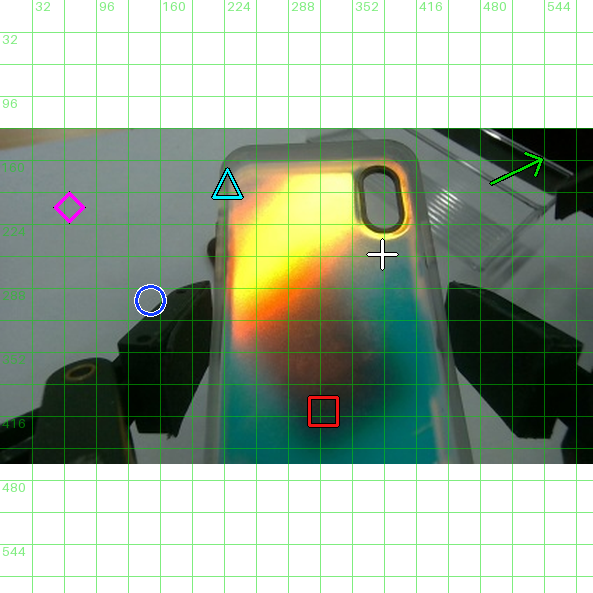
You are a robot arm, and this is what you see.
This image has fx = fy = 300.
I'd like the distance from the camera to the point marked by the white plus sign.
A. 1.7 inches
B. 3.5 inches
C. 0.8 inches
B
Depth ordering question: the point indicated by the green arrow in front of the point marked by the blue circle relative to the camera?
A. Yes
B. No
B
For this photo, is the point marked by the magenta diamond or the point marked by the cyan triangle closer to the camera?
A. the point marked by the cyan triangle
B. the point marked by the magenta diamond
A
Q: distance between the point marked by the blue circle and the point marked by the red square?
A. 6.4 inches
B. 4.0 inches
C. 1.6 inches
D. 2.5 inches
A
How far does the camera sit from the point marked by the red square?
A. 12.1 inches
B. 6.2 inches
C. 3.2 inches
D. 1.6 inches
C
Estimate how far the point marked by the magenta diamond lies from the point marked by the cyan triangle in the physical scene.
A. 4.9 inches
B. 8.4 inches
B
